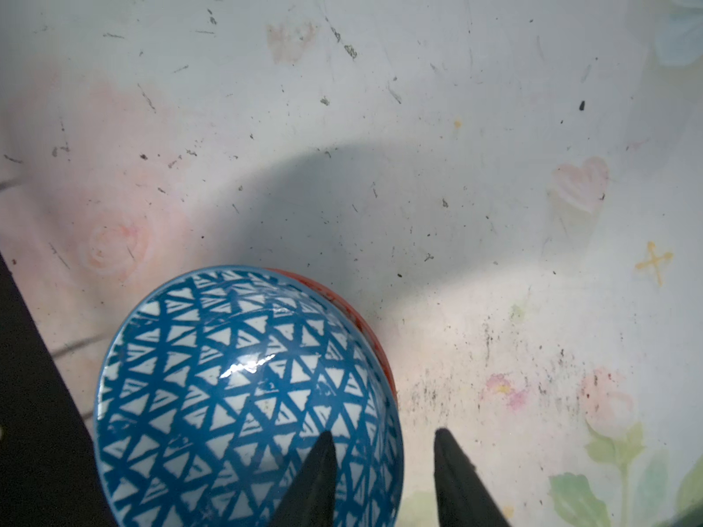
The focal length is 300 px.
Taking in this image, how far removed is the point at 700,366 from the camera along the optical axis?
16.8 centimetres

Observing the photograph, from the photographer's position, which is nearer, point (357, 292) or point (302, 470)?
point (302, 470)

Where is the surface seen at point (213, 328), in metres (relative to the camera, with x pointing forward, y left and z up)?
(0.142, 0.062, -0.028)

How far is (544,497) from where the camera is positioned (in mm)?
169

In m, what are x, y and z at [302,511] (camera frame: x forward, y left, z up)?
(0.063, 0.010, -0.050)

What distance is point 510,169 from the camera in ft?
0.582

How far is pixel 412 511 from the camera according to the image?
0.172 meters

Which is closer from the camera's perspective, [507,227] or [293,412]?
[293,412]

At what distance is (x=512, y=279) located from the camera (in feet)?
0.573

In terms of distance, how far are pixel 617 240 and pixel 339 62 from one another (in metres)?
0.201

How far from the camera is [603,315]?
0.563ft

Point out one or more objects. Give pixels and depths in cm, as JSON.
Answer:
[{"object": "blue bowl", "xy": [226, 388], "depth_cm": 15.3}]

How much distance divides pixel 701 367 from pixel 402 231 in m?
0.212

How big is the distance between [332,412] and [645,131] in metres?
0.248

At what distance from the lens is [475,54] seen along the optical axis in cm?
18.1

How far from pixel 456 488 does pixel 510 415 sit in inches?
5.34

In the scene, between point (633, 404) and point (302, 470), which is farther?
point (633, 404)

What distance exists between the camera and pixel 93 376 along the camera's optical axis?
18.2cm
